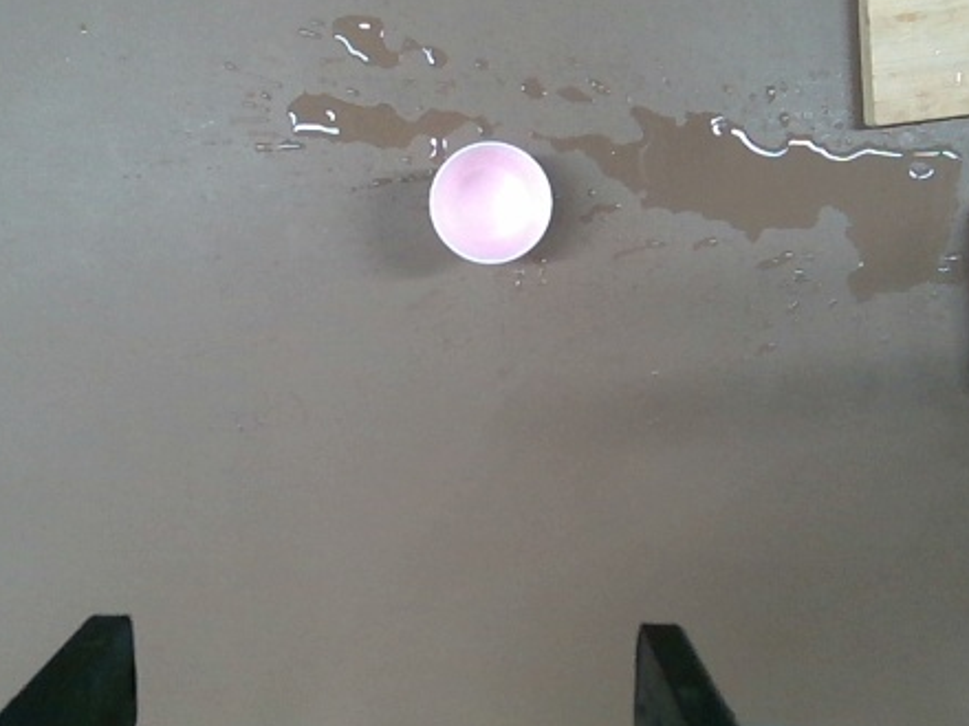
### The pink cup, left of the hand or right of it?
right

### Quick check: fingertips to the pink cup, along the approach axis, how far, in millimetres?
420 mm

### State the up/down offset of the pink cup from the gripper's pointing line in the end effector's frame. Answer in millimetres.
up by 129 mm

